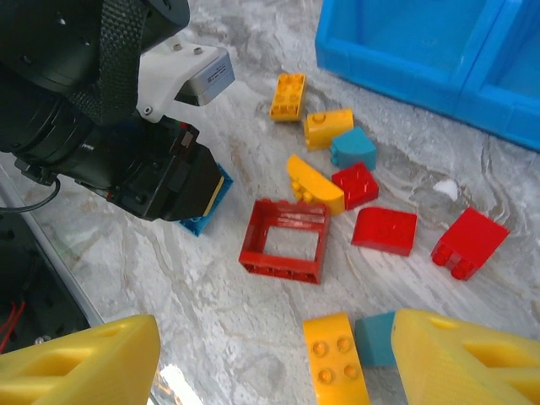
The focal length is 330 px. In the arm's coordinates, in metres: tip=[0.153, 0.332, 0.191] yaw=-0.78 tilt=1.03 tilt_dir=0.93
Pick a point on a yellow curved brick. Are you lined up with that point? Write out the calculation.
Yellow curved brick: pixel (312, 187)
Going straight down, the gripper lands at: (323, 372)
Gap right in the picture ≈ 0.004 m
Gap up in the picture ≈ 0.142 m
Picture right, in the arm's axes = (cos(yaw), sin(yaw)) = (cos(-0.78), sin(-0.78)) = (0.711, -0.703)
Picture up, in the arm's axes = (-sin(yaw), cos(yaw)) = (0.703, 0.711)
Move = gap right · picture right + gap up · picture up = 0.004 · (0.711, -0.703) + 0.142 · (0.703, 0.711) = (0.103, 0.098) m
New position = tip + move = (0.153, 0.332) + (0.103, 0.098) = (0.256, 0.430) m
Distance to move = √(0.103² + 0.098²) = 0.142 m
Lined up (within 0.02 m)? 0.142 ≥ 0.02, so no
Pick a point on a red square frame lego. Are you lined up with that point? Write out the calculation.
Red square frame lego: pixel (278, 214)
Going straight down, the gripper lands at: (323, 372)
Gap right in the picture ≈ -0.030 m
Gap up in the picture ≈ 0.131 m
Picture right, in the arm's axes = (cos(yaw), sin(yaw)) = (cos(-0.78), sin(-0.78)) = (0.711, -0.703)
Picture up, in the arm's axes = (-sin(yaw), cos(yaw)) = (0.703, 0.711)
Move = gap right · picture right + gap up · picture up = -0.030 · (0.711, -0.703) + 0.131 · (0.703, 0.711) = (0.071, 0.114) m
New position = tip + move = (0.153, 0.332) + (0.071, 0.114) = (0.224, 0.446) m
Distance to move = √(0.071² + 0.114²) = 0.134 m
Lined up (within 0.02 m)? 0.134 ≥ 0.02, so no
